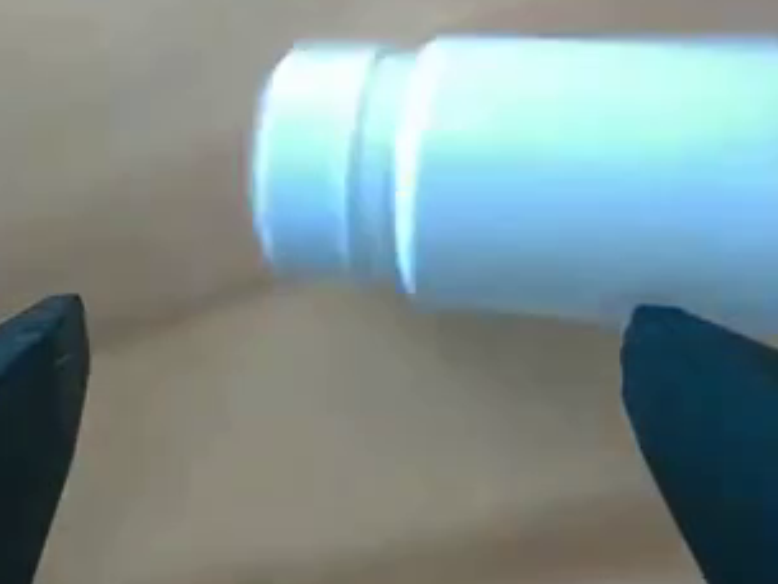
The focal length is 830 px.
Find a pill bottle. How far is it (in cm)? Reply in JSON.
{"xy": [542, 182], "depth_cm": 11.0}
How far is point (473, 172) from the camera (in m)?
0.11
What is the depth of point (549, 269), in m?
0.11
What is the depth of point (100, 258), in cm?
17.7
